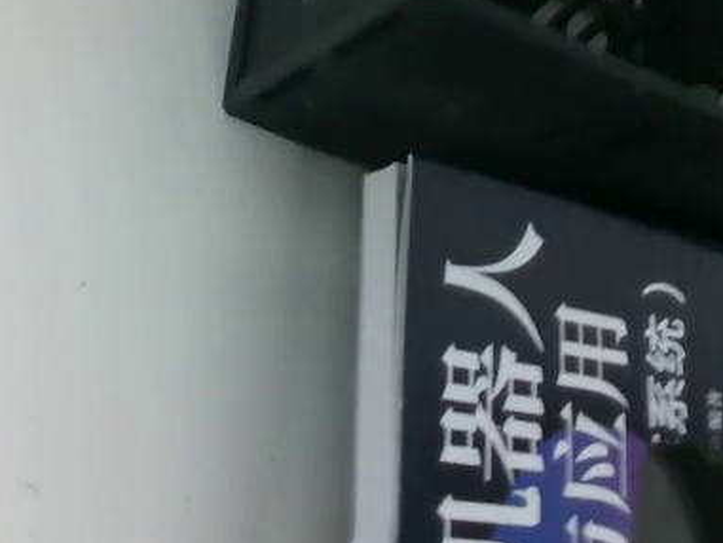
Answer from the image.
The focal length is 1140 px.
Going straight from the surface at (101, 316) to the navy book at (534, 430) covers 12.1 cm.
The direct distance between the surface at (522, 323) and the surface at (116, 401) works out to 11.2 cm.
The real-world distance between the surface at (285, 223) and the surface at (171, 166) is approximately 4.1 cm.
